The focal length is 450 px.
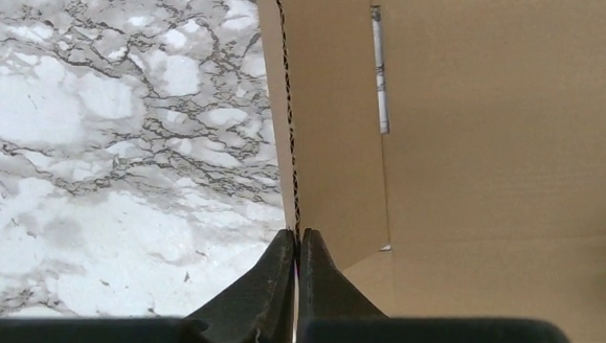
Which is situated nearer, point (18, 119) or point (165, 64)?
point (165, 64)

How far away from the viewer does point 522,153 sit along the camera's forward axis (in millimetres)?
213

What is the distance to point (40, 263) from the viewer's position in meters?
0.290

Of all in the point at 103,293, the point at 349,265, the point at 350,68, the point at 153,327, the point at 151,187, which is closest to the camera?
the point at 153,327

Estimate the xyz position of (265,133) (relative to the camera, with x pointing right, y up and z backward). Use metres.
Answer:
(-0.019, 0.020, -0.237)

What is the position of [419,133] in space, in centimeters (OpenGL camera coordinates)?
(5.7, 1.9, -22.1)

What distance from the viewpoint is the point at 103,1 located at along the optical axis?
0.774ft

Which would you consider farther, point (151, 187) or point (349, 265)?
point (151, 187)

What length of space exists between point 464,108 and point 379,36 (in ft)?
0.173

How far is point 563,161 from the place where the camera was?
0.692 ft

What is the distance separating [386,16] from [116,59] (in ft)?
0.463

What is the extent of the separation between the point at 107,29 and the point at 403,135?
0.530 feet

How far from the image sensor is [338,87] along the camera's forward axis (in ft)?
0.658

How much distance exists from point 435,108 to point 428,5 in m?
0.047

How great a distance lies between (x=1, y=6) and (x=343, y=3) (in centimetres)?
18.6

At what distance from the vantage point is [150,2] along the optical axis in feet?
0.758

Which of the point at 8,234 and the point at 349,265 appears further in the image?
the point at 8,234

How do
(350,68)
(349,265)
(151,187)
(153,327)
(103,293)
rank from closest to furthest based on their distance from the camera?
(153,327) < (350,68) < (349,265) < (151,187) < (103,293)

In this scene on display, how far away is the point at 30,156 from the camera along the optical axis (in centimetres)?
27.0

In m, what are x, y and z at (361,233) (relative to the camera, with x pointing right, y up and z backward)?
(0.029, -0.031, -0.226)

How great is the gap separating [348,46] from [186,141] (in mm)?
102

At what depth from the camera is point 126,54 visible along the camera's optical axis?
0.790 ft

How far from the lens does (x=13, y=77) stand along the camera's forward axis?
0.258 metres
